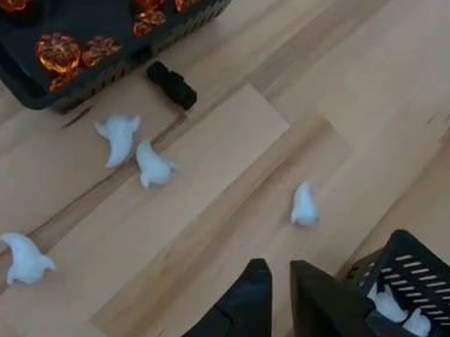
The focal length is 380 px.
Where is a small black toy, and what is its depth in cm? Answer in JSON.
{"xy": [161, 76], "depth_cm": 23.4}
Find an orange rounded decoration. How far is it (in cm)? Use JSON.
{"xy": [57, 47], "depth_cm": 21.7}
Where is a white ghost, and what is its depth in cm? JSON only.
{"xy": [31, 263], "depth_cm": 19.9}
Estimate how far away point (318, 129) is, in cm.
27.2
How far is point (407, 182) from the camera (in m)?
0.29
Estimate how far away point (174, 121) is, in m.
0.24
